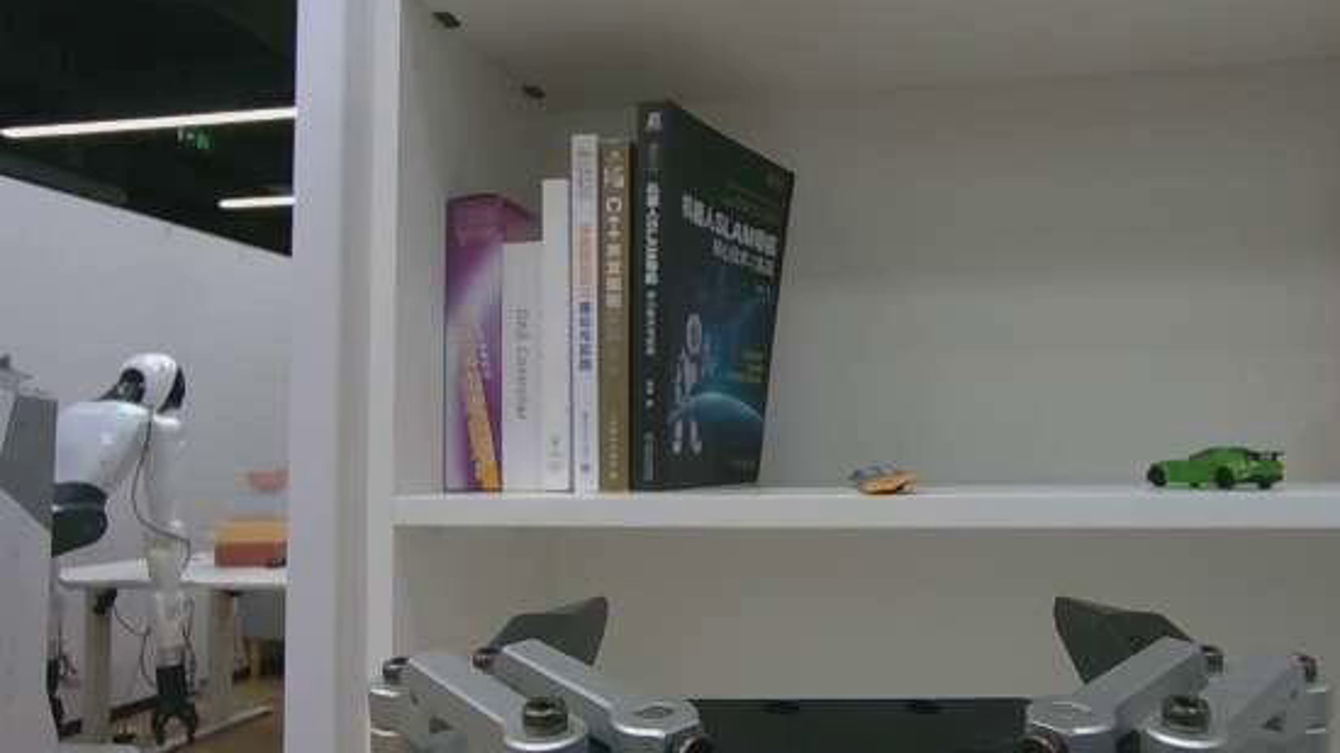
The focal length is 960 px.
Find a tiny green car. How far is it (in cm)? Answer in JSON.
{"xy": [1214, 466], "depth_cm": 56.2}
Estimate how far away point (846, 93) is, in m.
0.79
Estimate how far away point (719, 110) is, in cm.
81.4
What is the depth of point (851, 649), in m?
0.78
